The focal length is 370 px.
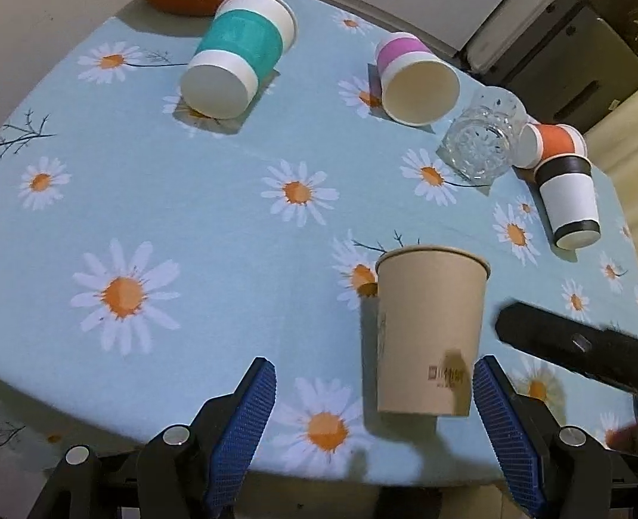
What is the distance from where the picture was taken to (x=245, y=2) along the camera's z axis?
231mm

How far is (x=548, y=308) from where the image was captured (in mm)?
298

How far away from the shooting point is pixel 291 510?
0.505 metres

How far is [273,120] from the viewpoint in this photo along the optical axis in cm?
27.8

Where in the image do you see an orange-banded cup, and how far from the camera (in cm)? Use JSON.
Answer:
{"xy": [551, 143], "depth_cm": 34.2}

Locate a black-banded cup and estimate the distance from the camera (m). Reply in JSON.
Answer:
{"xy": [569, 200], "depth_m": 0.320}

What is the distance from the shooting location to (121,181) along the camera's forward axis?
211mm

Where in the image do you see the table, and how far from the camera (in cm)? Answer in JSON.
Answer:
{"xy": [185, 230], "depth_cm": 21.4}

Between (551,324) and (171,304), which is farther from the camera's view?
(171,304)

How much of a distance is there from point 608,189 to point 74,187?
743mm

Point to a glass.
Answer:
(486, 140)

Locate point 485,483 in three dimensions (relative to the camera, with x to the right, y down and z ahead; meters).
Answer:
(0.110, 0.157, 0.202)

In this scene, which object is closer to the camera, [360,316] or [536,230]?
[360,316]

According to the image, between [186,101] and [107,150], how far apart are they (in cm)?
6.7

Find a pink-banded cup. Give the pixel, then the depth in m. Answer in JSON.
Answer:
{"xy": [414, 77], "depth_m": 0.292}

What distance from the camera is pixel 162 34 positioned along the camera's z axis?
0.282 m

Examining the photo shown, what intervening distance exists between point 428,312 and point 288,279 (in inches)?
3.43

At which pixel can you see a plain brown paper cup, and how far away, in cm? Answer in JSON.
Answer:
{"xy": [430, 331], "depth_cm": 17.6}

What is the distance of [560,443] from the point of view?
0.203 ft

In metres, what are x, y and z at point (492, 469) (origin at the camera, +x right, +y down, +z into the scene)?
(0.116, 0.147, 0.206)

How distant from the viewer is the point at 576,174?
1.051 feet

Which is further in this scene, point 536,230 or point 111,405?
point 536,230

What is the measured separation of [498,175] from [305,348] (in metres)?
0.252
